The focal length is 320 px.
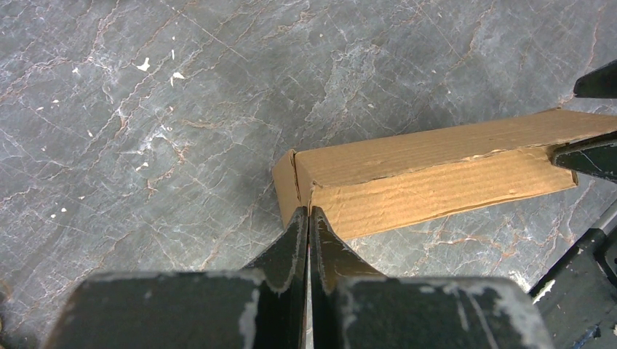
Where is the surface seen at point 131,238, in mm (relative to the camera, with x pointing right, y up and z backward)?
(-130, -45, -224)

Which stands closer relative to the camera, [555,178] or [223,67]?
[555,178]

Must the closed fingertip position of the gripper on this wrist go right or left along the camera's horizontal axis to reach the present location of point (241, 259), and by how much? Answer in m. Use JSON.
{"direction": "left", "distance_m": 0.052}

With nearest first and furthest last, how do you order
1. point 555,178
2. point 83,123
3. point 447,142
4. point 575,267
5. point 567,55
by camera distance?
1. point 447,142
2. point 555,178
3. point 83,123
4. point 575,267
5. point 567,55

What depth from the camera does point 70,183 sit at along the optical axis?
0.22 m

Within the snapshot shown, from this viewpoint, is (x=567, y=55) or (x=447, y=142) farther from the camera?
(x=567, y=55)

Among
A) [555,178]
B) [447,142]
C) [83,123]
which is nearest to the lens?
[447,142]

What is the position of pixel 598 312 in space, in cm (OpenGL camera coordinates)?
(27.4, -13.2, -30.0)

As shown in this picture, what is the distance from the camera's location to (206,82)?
245mm

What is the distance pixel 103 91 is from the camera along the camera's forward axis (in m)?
0.23

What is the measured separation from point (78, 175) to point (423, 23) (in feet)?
1.03

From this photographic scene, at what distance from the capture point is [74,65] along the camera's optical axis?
0.743ft

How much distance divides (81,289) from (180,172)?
21.4 cm

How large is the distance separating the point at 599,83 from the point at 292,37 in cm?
22.3

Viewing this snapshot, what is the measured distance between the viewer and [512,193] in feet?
0.61

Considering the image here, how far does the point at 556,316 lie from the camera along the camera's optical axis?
29.2 centimetres

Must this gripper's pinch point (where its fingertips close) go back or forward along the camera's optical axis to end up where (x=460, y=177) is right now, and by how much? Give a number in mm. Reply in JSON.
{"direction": "forward", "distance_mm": 29}

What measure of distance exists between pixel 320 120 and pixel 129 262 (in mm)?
178

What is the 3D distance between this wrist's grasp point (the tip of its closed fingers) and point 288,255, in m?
0.06

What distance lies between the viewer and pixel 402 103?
0.28 m

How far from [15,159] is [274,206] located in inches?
7.09

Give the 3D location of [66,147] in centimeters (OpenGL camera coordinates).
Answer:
(-17.5, 2.0, -22.0)

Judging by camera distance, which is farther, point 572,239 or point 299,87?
point 572,239

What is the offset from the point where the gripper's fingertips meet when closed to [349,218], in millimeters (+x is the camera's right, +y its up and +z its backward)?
(21, -4, -15)

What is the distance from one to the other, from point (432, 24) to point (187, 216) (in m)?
0.28

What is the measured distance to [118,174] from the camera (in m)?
0.23

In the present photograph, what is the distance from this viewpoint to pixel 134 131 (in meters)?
0.23
